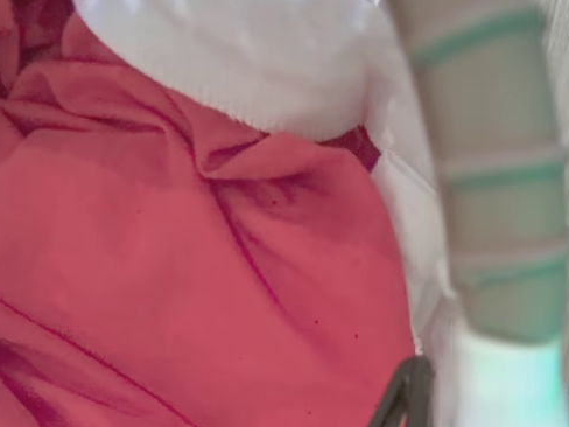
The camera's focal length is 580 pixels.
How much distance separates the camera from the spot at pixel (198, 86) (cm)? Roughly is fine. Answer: 17 centimeters
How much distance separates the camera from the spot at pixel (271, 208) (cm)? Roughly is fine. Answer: 18 centimeters
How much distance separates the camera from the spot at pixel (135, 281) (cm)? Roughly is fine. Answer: 17 centimeters
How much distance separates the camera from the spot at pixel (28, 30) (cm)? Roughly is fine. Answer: 21 centimeters
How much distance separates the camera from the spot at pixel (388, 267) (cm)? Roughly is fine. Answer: 16 centimeters
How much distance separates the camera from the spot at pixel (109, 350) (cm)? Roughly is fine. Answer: 18 centimeters
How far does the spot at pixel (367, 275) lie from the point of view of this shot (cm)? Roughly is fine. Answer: 16 centimeters
